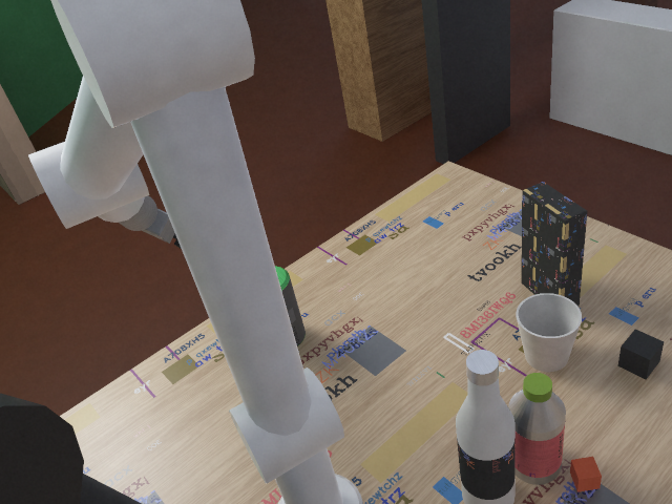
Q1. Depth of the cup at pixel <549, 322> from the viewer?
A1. around 883 millimetres

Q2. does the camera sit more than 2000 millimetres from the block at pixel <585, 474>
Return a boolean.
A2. false

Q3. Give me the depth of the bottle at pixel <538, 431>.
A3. around 677 millimetres

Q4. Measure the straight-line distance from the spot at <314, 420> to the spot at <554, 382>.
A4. around 397 millimetres

